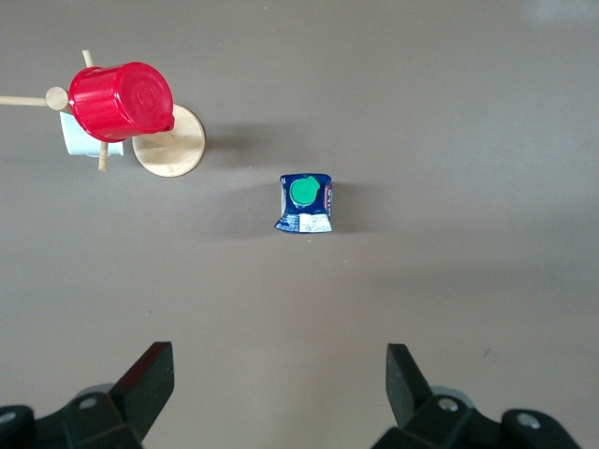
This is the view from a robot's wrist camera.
(1) How far apart are the jaw tips and the red cup?
Solution: approx. 0.296 metres
